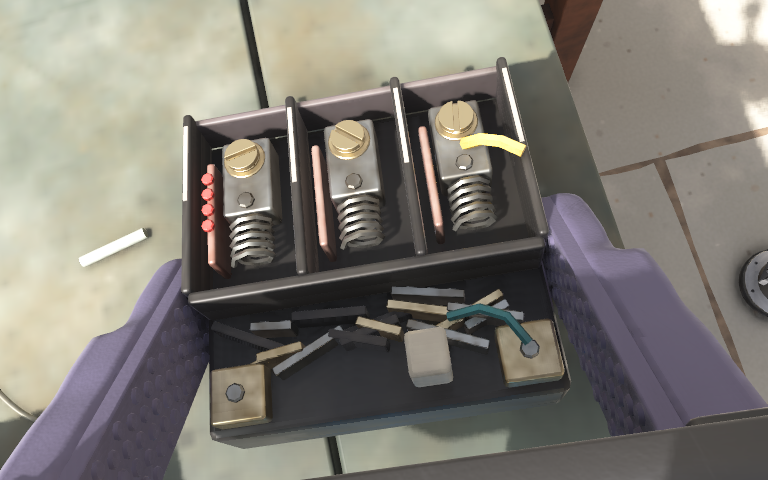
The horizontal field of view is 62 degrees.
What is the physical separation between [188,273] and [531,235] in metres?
0.075

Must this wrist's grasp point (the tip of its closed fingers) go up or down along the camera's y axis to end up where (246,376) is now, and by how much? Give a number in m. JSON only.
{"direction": "down", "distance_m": 0.023}

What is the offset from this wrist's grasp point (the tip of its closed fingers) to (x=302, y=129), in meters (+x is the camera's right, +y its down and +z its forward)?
(-0.017, -0.033, 0.003)

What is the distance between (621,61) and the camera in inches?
39.35

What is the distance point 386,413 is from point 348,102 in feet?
0.240

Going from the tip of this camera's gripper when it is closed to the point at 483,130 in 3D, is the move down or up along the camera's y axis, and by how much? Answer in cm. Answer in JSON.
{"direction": "up", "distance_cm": 3.1}

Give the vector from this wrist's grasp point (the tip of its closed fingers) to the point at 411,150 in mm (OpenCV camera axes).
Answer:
(10, -28, 5)

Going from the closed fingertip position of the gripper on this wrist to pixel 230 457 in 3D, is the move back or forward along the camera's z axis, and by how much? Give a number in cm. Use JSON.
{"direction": "forward", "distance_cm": 1.9}

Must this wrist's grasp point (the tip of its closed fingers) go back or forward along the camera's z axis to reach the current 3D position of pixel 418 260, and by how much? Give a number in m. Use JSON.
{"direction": "back", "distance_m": 0.021}

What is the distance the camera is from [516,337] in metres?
0.130

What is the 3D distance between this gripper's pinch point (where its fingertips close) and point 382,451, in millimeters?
53

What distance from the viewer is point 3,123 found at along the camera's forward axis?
0.660 ft

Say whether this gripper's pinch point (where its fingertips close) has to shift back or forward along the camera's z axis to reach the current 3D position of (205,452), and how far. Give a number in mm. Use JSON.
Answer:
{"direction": "forward", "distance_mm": 20}

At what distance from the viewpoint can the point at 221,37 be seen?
202 millimetres

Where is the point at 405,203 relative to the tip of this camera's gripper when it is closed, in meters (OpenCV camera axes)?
(0.008, -0.014, -0.001)

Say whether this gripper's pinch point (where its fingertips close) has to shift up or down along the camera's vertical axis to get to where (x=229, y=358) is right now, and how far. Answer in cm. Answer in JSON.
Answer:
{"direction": "down", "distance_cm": 2.1}

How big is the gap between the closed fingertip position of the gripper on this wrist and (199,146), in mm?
51

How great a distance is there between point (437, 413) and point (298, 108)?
78mm

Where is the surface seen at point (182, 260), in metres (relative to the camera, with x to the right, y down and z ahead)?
(-0.044, 0.004, 0.138)

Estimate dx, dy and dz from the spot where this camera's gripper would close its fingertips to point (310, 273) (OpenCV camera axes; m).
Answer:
(-0.012, 0.001, -0.018)
